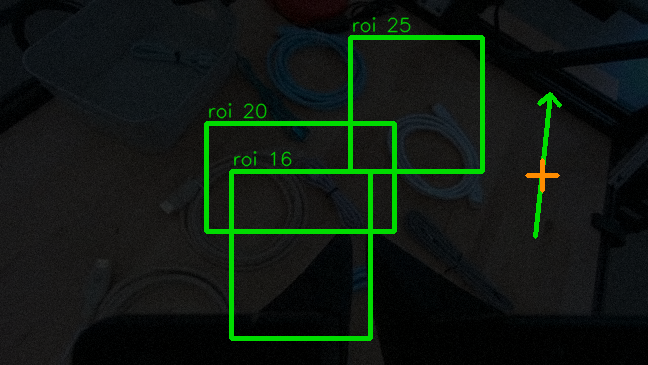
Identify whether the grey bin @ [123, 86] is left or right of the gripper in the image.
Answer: left
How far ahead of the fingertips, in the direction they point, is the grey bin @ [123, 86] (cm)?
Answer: 33.0
